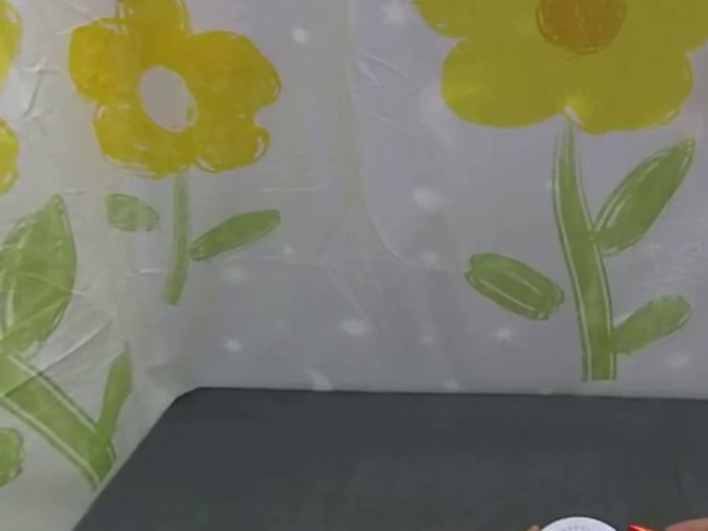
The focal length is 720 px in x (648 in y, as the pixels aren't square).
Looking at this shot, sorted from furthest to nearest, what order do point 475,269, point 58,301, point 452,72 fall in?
point 475,269 → point 58,301 → point 452,72

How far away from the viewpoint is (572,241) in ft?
2.29

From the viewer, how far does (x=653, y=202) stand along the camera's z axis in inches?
25.83

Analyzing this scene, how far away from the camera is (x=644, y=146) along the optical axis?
2.043 feet

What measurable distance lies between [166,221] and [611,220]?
0.43 metres

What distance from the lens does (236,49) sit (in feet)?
2.04

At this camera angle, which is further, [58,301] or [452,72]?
[58,301]

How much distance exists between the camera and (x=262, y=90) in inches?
25.57

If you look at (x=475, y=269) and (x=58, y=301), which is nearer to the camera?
(x=58, y=301)

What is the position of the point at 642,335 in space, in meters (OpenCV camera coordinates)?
(0.315, 0.088, 0.750)

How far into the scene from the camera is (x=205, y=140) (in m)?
0.68

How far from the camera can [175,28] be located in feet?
2.04

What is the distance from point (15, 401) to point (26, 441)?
4.2 cm

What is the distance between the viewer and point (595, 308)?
2.428ft

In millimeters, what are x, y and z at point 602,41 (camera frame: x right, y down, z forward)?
(207, -210, 569)

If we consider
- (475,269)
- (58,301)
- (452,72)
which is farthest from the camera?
(475,269)

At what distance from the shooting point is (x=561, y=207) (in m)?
0.68

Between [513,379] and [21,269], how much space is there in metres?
0.49

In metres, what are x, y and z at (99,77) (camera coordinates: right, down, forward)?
(-0.204, -0.173, 0.647)

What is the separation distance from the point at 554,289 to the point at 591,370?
13.4 centimetres

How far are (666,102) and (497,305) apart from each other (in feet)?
0.96

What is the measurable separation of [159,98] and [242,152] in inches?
3.23
